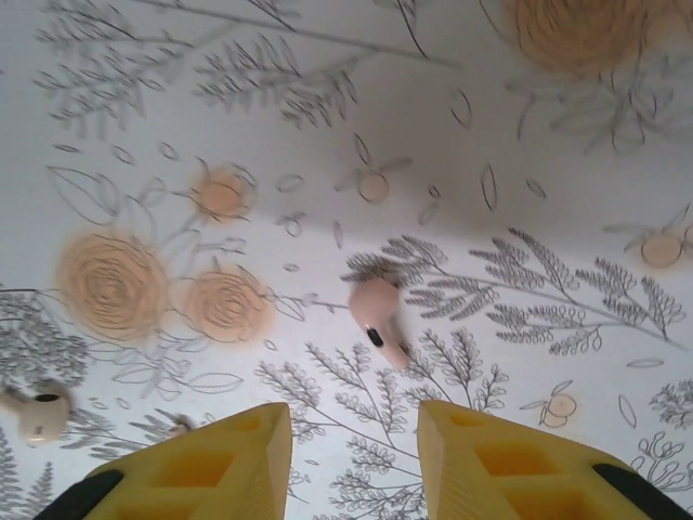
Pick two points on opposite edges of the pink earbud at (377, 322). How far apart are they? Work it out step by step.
Actual span ≈ 2.6 cm
Edges: (371, 279), (382, 354)
Apparent span = √((382 - 371)² + (354 - 279)²) = 76 px
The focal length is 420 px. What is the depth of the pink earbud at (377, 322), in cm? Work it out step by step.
Distance from the camera = focal length × actual span / apparent span = 420 × 2.6 / 76 = 14.4 cm
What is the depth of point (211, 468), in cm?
7.2
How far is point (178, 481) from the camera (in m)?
0.069
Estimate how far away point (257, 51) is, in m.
0.122
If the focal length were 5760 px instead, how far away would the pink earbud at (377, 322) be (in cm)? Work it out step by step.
Distance from the camera = focal length × actual span / apparent span = 5760 × 2.6 / 76 = 197.1 cm
